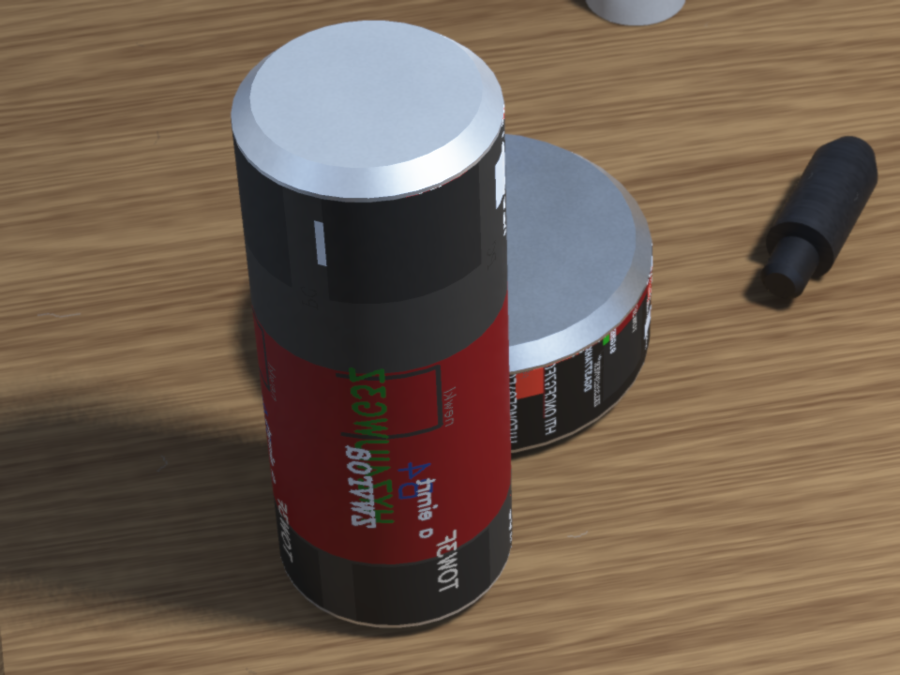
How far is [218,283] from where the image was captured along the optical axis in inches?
26.08

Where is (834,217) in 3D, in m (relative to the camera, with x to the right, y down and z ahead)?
(0.096, -0.030, 0.650)

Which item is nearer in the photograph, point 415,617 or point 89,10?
point 415,617

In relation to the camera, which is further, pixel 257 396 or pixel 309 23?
pixel 309 23

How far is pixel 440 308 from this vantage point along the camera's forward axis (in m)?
0.512

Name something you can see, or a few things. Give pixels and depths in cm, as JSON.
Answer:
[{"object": "plug", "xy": [818, 215], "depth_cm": 64.8}]

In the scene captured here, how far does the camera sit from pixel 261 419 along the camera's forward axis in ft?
2.059

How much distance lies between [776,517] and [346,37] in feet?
0.534

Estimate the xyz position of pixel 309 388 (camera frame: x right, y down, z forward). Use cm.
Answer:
(-2.8, 1.0, 52.8)

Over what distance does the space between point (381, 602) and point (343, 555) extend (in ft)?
0.052

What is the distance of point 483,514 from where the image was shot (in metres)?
0.563

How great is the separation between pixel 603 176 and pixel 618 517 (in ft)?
0.285

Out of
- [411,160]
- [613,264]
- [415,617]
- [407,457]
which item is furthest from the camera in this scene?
[613,264]

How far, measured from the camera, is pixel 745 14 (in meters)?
0.736

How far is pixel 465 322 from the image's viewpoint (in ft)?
1.704

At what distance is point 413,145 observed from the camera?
1.612 ft

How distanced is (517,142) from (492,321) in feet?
0.408

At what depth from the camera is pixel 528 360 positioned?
1.948 ft
